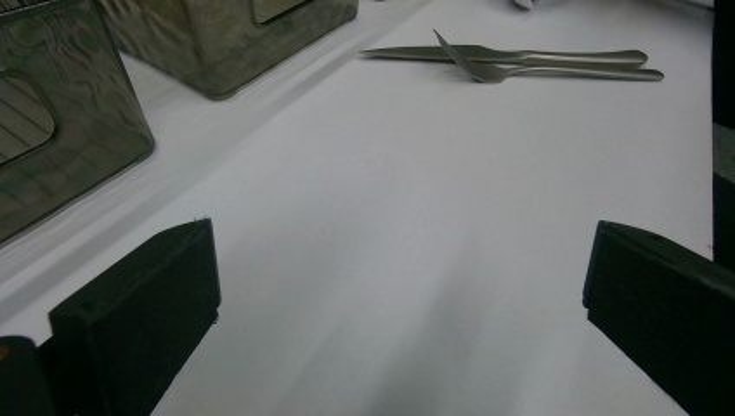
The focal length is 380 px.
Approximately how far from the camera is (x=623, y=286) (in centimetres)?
7.4

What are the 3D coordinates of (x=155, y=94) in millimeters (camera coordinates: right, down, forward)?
(-125, -67, 219)

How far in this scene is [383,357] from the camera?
0.141 meters

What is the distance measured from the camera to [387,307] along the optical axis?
0.153 m

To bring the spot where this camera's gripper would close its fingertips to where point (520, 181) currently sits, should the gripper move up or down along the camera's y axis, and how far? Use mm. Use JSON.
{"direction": "up", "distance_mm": 22}

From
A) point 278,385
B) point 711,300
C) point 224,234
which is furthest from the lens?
point 224,234

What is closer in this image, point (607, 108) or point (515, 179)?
point (515, 179)

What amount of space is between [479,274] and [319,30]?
0.201m

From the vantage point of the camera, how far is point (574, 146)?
22.8 cm

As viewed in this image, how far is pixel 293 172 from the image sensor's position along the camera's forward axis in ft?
0.634

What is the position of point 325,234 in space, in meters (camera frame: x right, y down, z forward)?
(-0.019, 0.012, 0.172)

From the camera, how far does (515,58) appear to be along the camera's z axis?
0.913 feet

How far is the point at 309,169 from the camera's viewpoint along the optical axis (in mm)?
196

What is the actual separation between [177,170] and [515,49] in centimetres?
26.0

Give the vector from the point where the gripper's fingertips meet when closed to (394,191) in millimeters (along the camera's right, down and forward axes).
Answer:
(4, -16, 78)

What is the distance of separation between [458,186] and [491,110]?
0.246 feet

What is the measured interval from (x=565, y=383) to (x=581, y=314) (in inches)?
1.28

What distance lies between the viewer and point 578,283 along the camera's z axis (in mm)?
169

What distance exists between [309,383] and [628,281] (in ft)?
0.344

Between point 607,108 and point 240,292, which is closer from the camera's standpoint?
point 240,292

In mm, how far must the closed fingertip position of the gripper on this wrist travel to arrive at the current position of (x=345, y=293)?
53

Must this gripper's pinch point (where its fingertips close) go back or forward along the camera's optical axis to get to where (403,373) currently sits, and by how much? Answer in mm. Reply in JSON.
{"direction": "forward", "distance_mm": 24}

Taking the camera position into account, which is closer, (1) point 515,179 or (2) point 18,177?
(2) point 18,177

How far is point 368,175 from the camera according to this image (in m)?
0.196

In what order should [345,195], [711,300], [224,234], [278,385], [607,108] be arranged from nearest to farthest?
[711,300] → [278,385] → [224,234] → [345,195] → [607,108]

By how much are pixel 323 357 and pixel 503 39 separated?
28.3 centimetres

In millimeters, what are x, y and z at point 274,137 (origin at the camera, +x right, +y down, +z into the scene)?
(-51, -39, 207)
